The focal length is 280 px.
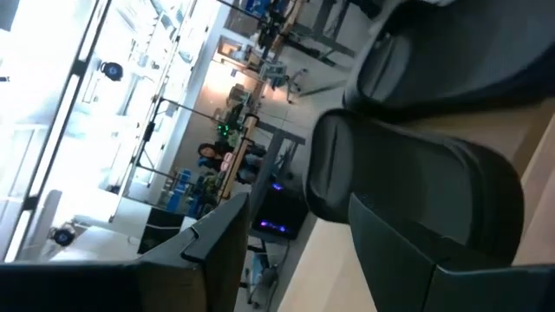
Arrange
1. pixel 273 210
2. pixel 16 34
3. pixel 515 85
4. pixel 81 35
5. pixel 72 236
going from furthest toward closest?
1. pixel 72 236
2. pixel 273 210
3. pixel 81 35
4. pixel 16 34
5. pixel 515 85

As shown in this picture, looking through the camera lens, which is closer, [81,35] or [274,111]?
[81,35]

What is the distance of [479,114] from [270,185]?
279.7 cm

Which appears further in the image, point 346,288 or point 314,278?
point 314,278

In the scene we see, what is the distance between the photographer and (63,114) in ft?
7.58

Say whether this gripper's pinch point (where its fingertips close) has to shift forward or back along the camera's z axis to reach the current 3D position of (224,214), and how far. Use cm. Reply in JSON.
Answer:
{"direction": "back", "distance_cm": 2.7}

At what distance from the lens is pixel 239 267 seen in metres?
0.09

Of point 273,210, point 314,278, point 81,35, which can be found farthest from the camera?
point 273,210

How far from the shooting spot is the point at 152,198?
4229 mm

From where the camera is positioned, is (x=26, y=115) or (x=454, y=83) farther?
(x=26, y=115)

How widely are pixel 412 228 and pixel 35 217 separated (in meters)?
3.27

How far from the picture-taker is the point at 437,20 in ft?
0.68

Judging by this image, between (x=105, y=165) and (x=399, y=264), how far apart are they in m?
4.81

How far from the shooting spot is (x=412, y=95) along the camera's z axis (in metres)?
0.21

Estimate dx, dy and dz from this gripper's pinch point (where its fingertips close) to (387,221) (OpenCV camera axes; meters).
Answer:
(0.021, -0.001, -0.030)

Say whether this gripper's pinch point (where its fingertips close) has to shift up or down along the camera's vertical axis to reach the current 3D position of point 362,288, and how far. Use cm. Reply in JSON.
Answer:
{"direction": "down", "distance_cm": 8.6}

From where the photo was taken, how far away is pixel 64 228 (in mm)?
4060

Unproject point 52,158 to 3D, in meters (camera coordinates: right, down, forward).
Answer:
(-1.929, -0.003, 2.359)

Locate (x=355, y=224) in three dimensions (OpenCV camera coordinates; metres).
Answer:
(0.026, 0.023, 0.096)

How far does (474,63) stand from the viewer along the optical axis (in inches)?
6.37

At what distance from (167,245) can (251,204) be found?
2966mm

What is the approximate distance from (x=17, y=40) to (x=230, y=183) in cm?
201.2

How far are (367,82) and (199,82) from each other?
14.101 feet

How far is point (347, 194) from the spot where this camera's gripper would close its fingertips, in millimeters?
137

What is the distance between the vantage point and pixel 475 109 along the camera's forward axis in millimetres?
176

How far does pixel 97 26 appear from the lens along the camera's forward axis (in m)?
2.30

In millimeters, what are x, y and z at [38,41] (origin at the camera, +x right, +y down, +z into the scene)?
(-1806, -881, 2082)
